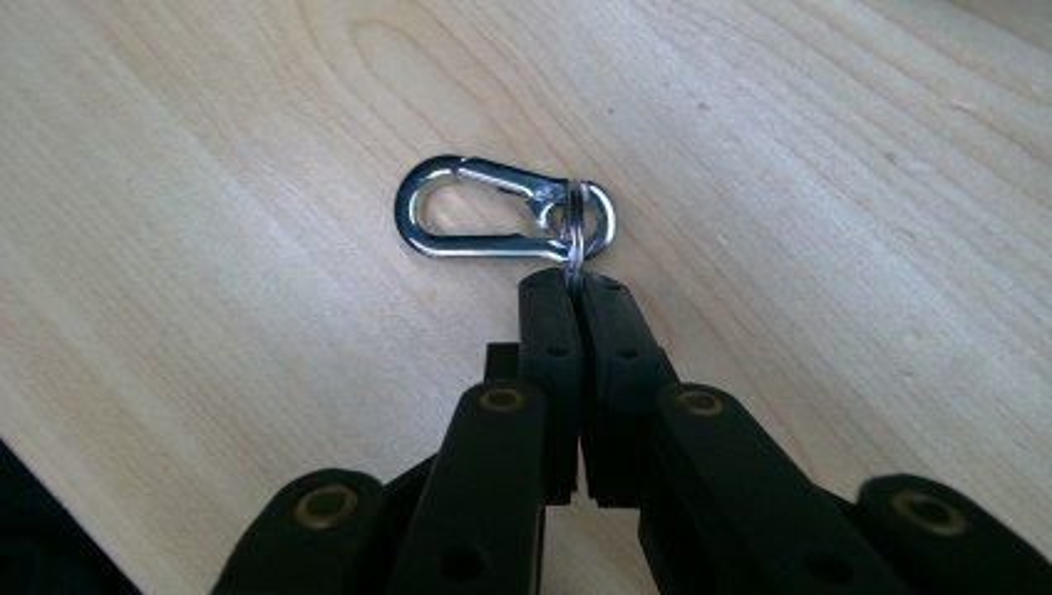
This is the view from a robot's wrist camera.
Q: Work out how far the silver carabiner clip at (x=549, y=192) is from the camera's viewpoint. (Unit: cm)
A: 11.7
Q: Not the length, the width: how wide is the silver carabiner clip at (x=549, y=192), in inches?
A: 0.8
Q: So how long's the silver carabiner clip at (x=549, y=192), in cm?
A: 4.9
